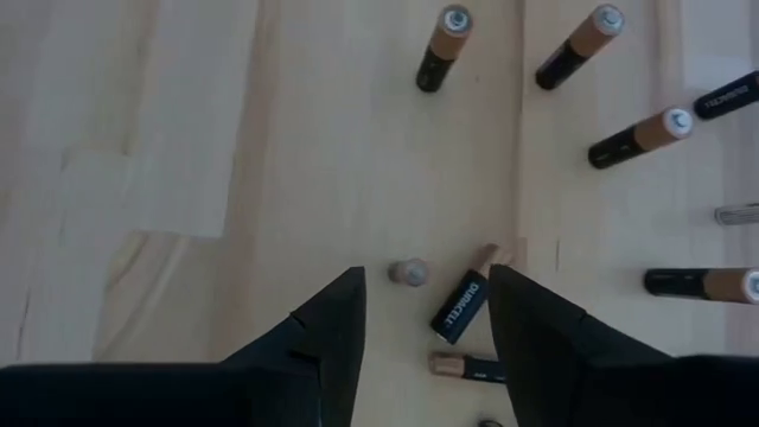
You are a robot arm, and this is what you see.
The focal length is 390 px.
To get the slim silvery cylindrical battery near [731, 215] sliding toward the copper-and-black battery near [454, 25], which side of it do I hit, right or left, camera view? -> right
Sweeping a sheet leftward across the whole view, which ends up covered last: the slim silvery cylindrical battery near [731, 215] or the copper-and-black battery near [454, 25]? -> the copper-and-black battery
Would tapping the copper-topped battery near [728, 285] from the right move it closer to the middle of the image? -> yes
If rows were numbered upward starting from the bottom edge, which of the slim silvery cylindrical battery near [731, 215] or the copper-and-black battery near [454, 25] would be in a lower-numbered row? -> the slim silvery cylindrical battery
